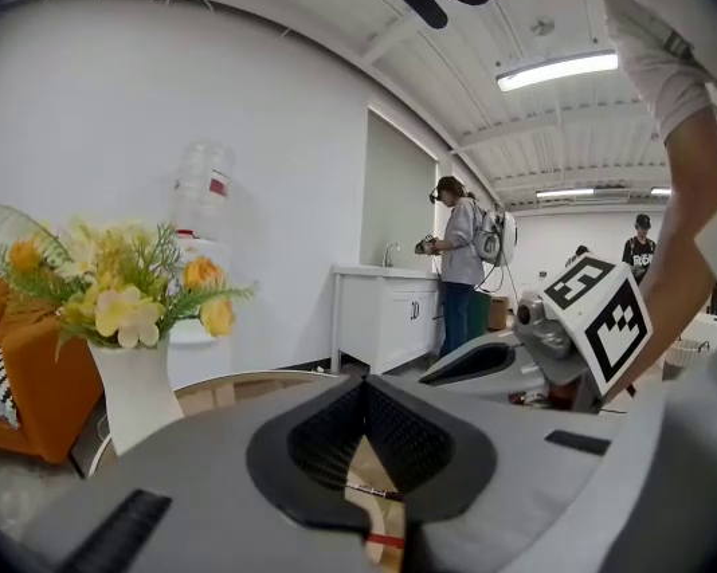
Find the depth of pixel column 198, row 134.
about 0.81 meters
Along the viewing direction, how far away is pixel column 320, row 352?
about 1.49 meters
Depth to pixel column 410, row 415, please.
about 0.07 meters
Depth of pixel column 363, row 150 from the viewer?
about 1.62 meters
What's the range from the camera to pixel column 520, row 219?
about 4.06 meters
